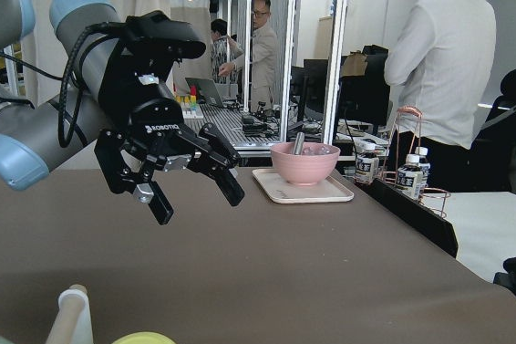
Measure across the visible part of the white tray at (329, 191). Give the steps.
Physical size ≈ 25.9 cm
Edges: (260, 184), (353, 196)
Size in pixels = √((353 - 260)² + (196 - 184)²) = 94 px
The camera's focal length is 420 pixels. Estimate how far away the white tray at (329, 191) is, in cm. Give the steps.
Distance from the camera = focal length · physical size / size in pixels = 420 · 25.9 / 94 = 115.7 cm
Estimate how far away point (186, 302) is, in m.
0.617
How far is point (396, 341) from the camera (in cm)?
53.6
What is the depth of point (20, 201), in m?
1.029
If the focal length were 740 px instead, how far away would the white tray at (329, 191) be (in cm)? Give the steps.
Distance from the camera = focal length · physical size / size in pixels = 740 · 25.9 / 94 = 203.9 cm
